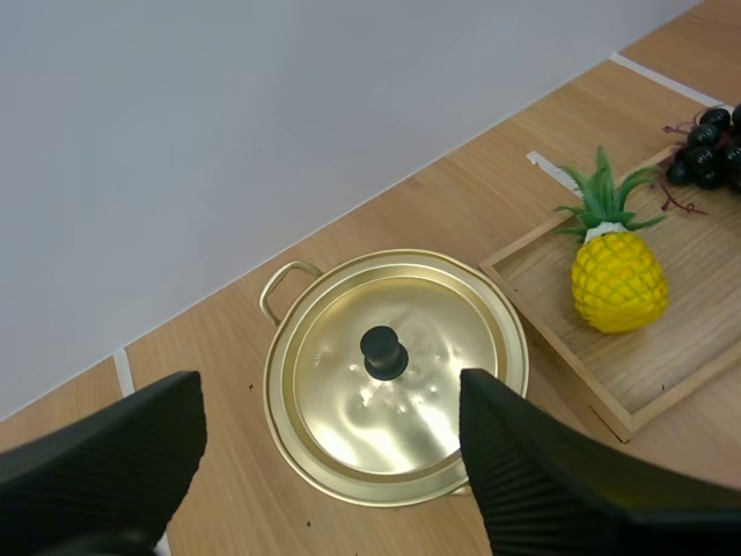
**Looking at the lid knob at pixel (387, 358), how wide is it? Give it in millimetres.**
Looks like 24 mm.

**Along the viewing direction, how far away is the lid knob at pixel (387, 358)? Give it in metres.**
Close to 0.261 m.

